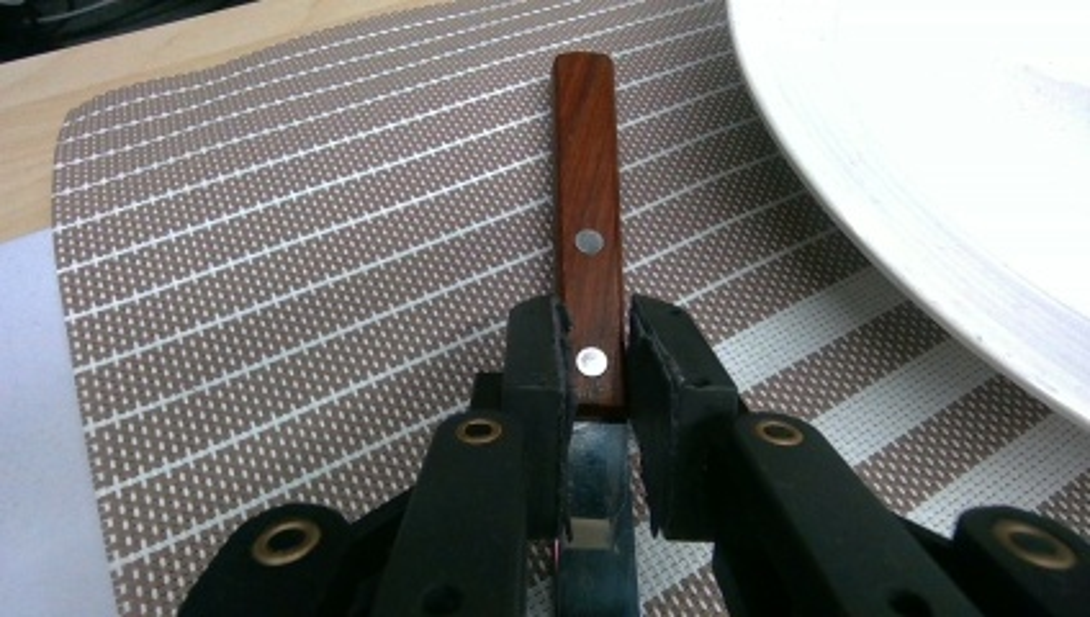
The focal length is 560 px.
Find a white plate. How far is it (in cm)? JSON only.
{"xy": [921, 96], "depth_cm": 15.0}
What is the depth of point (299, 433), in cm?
10.5
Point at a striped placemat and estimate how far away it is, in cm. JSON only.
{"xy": [304, 194], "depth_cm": 13.1}
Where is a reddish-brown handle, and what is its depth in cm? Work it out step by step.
Location: (587, 183)
Opposite edges: (556, 237), (617, 234)
Size in the image = √((617 − 556)² + (237 − 234)²) = 61 px
Real size ≈ 1.2 cm
Distance = focal length × real size / size in the image = 560 × 1.2 / 61 = 11.0 cm
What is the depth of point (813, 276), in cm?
12.8
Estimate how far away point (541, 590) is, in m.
0.081
